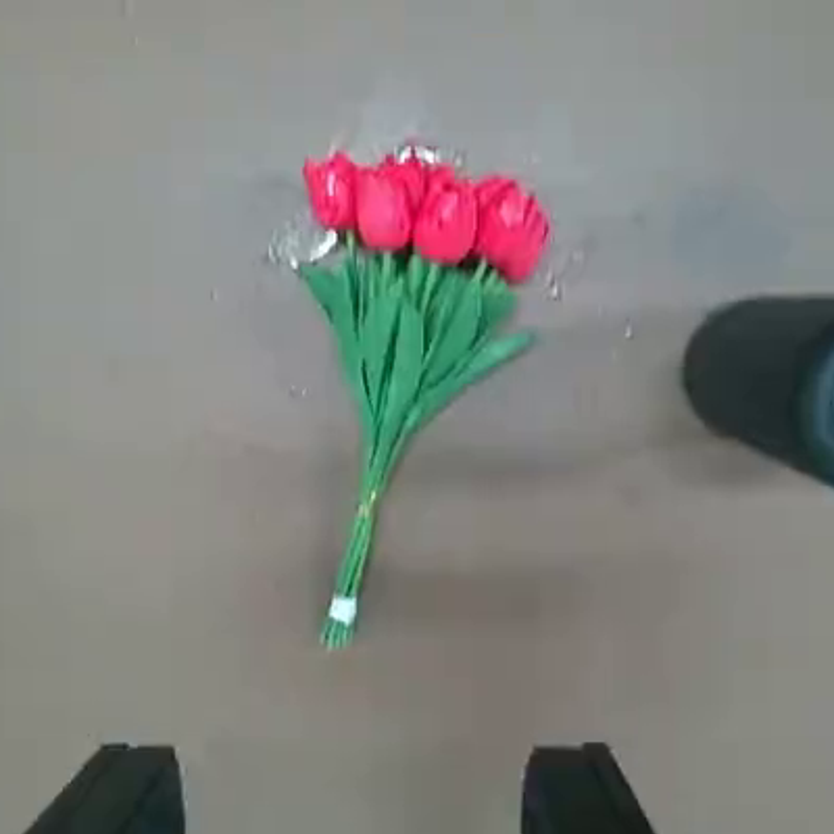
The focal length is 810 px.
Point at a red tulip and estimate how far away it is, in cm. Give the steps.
Pixel: (328, 178)
Edge pixels: (331, 157), (331, 228)
Size in the image = 228 - 157 = 71 px
Actual size ≈ 4.3 cm
Distance = focal length * actual size / size in the image = 810 * 4.3 / 71 = 49.1 cm
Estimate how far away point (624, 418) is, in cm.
55.9
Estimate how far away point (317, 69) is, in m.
0.516
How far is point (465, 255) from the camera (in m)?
0.512
